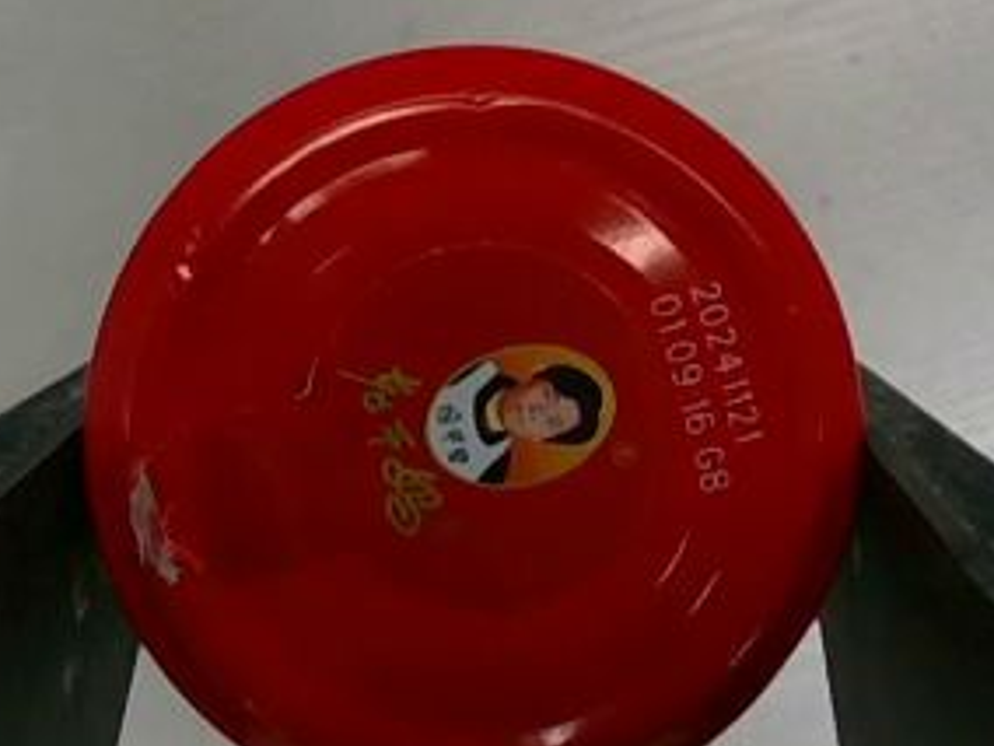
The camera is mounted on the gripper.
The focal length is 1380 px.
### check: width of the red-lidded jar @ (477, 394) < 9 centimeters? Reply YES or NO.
YES.

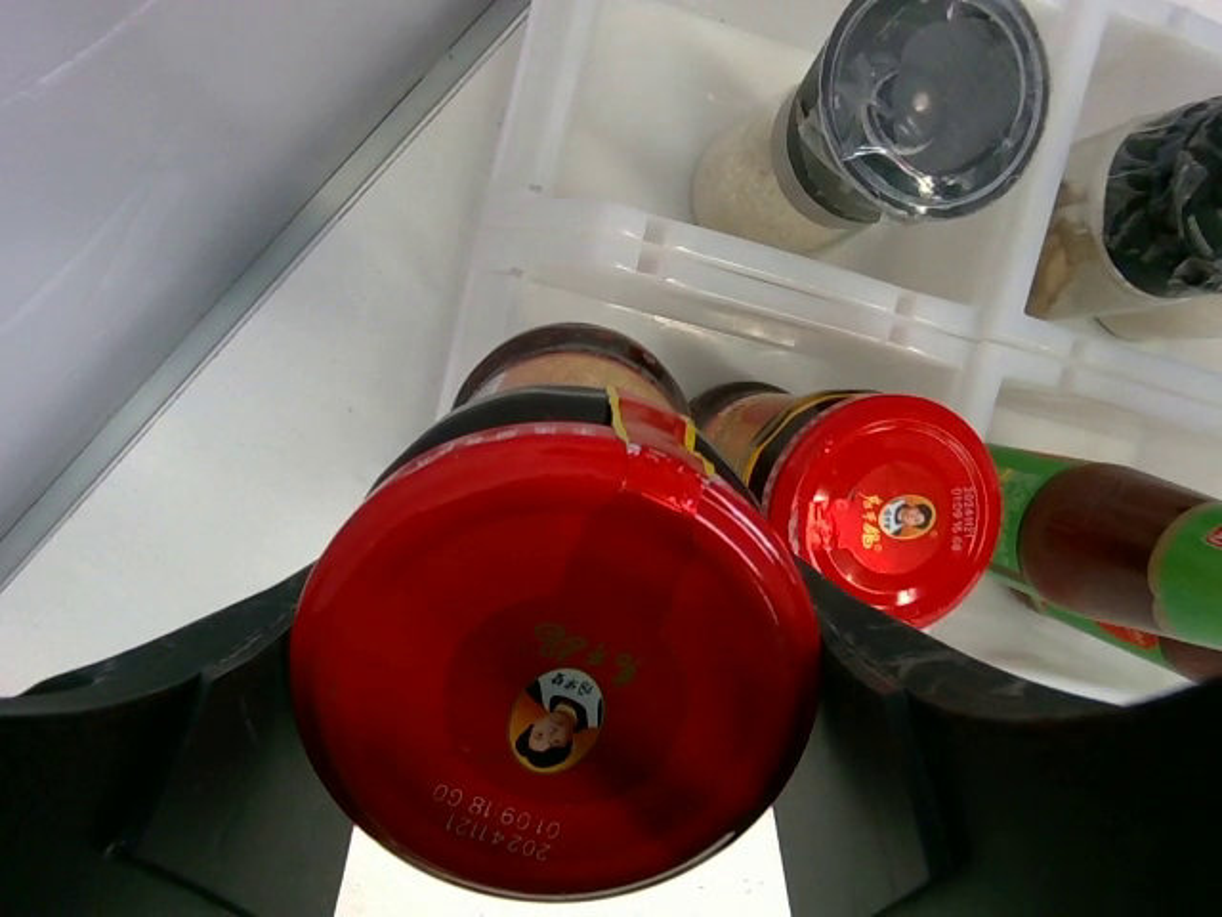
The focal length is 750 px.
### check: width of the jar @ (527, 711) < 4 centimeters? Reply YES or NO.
NO.

